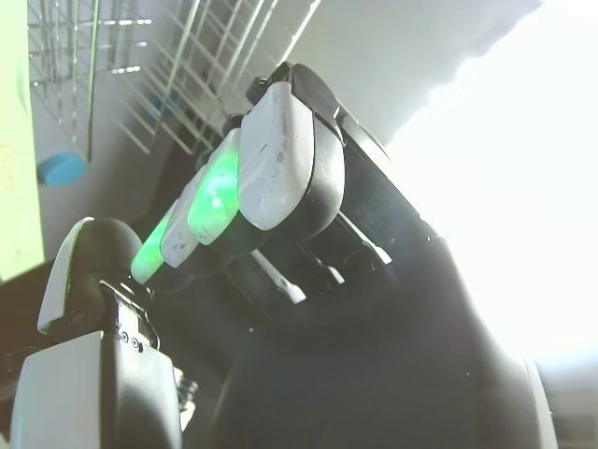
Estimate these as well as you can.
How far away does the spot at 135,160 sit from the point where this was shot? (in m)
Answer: ~0.542 m
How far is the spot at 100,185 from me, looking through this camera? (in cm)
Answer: ~53.0 cm
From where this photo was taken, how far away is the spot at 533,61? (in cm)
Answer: ~31.9 cm
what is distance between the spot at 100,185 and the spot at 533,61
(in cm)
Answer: ~65.6 cm
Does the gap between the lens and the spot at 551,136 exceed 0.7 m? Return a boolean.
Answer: False
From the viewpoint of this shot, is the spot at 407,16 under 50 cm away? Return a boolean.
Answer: True
